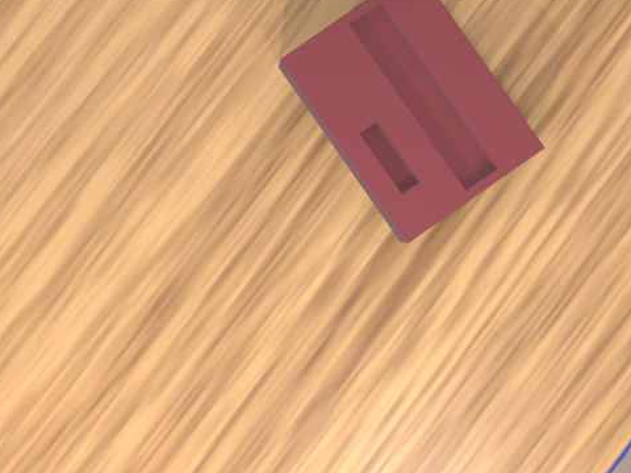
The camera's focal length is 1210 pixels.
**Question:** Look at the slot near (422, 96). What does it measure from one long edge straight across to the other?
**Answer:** 2.1 centimetres

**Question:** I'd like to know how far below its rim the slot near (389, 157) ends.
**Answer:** 0.9 centimetres

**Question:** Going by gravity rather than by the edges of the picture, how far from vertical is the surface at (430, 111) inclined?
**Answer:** 90°

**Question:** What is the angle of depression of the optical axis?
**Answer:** 86°

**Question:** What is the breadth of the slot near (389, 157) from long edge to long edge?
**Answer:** 1.2 centimetres

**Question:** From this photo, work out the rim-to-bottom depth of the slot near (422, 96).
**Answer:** 0.8 centimetres

